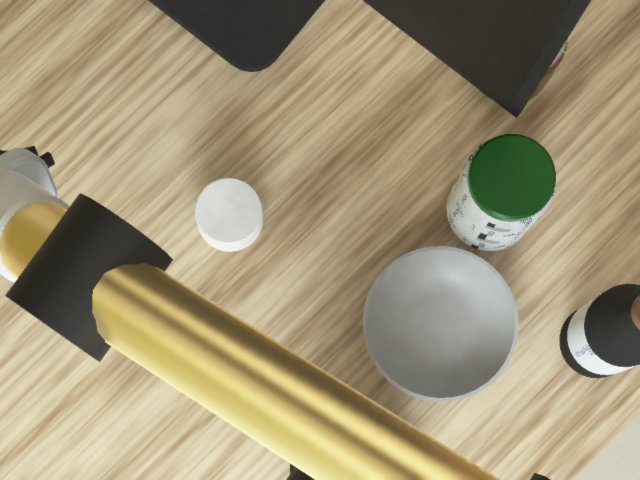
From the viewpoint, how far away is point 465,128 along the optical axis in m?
1.423

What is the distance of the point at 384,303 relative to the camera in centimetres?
138.6

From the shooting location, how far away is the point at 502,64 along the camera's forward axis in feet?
3.980

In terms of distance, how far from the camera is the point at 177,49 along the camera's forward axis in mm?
1427

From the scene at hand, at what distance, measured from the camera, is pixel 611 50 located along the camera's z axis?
1436 mm

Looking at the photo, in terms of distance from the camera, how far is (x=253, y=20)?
1422 millimetres

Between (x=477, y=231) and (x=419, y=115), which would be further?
(x=419, y=115)

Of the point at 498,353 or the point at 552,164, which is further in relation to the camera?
the point at 498,353

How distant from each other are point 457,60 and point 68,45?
1.132 ft

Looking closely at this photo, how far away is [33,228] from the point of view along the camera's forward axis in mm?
1090

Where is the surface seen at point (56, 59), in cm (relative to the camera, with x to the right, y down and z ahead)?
(-21.9, -15.0, 142.3)

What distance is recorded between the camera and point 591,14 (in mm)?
1440

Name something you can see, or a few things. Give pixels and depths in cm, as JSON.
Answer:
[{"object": "cylinder", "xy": [229, 214], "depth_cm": 136.5}]

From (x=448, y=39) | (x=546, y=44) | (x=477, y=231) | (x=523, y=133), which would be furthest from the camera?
(x=523, y=133)

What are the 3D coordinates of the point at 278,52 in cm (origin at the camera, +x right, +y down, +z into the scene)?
(-3.4, -15.5, 141.9)

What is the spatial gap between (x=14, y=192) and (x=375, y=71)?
405mm

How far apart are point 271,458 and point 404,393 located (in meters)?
0.119

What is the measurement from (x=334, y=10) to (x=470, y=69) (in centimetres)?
19.9
